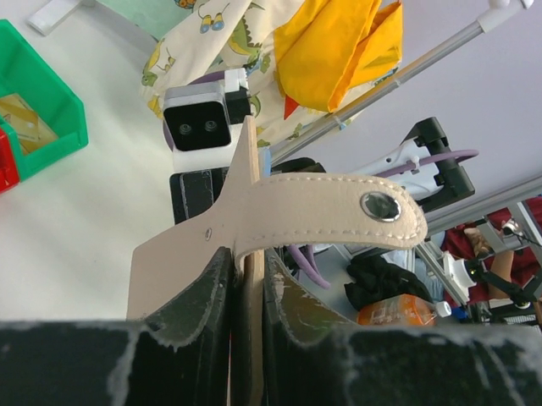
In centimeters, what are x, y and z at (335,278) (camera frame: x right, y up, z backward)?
(15.9, -18.8, -92.0)

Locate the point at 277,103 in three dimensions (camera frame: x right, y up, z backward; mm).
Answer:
(10, 180, -663)

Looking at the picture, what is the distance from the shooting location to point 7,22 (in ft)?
1.490

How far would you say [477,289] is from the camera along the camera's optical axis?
1.610 metres

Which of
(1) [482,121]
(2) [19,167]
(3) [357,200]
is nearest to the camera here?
(3) [357,200]

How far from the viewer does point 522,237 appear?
3.290 ft

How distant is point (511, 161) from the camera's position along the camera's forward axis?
2.639ft

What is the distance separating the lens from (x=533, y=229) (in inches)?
37.99

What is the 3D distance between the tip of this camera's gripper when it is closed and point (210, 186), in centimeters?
10.5

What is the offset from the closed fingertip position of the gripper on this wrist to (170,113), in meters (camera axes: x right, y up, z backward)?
(-0.056, 0.078, -0.090)

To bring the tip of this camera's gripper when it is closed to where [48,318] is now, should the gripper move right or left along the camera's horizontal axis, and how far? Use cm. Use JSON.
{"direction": "left", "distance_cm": 25.3}

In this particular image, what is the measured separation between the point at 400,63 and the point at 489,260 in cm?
115.2

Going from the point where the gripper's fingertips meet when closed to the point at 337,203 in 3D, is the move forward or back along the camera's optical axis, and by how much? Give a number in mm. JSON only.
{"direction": "back", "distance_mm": 42}

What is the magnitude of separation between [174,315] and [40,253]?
45.3 cm

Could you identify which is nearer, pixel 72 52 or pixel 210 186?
pixel 210 186

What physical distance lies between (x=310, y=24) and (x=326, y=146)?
41.1cm

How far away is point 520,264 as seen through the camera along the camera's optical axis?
4.763ft

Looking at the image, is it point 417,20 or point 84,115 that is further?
point 417,20

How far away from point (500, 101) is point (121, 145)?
73.3 centimetres

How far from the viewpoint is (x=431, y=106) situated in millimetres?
793

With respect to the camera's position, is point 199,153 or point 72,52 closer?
point 199,153

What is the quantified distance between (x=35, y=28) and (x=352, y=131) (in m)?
0.660

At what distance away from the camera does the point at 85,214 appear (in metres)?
0.506

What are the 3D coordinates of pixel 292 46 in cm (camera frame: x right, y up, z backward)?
(3.2, 23.6, -55.5)

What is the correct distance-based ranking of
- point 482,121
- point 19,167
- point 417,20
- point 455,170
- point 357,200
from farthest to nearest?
point 482,121 > point 417,20 > point 19,167 > point 455,170 > point 357,200

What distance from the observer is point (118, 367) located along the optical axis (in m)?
0.031

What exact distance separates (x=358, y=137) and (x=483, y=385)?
882 mm
